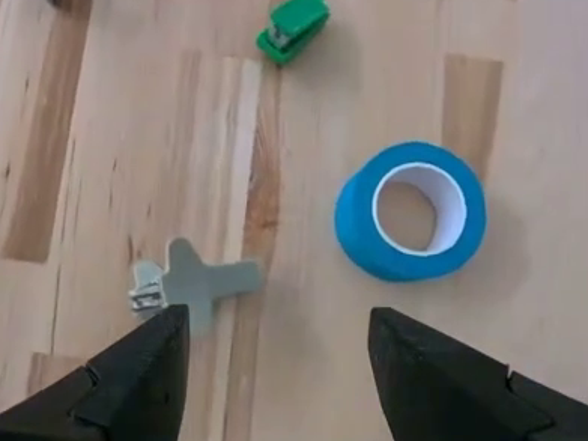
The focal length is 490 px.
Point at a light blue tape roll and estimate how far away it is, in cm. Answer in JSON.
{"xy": [417, 164], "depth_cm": 21.7}
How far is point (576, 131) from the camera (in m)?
0.252
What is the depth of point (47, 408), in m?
0.063
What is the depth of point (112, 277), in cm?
22.6
